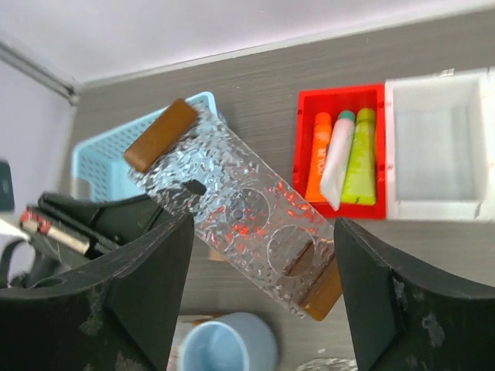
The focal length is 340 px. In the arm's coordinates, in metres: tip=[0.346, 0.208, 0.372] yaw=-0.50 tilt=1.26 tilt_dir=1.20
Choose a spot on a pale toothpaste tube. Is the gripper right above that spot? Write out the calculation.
Pale toothpaste tube: pixel (332, 178)
Going straight down, the gripper lands at: (319, 259)
Error right in the image ≈ -0.015 m, ignoring height (the point only appears right of the landing spot because of the viewpoint)
Error up in the image ≈ 0.132 m
Image right, in the arm's axes = (cos(yaw), sin(yaw)) = (cos(-0.50), sin(-0.50)) = (0.878, -0.479)
Image up, in the arm's axes = (-sin(yaw), cos(yaw)) = (0.479, 0.878)
Move = error right × image right + error up × image up = -0.015 × (0.878, -0.479) + 0.132 × (0.479, 0.878) = (0.050, 0.123) m
New position = tip + move = (0.346, 0.208) + (0.050, 0.123) = (0.396, 0.331) m
Length of the move = √(0.050² + 0.123²) = 0.133 m
Lined up (within 0.02 m)? 0.133 ≥ 0.02, so no
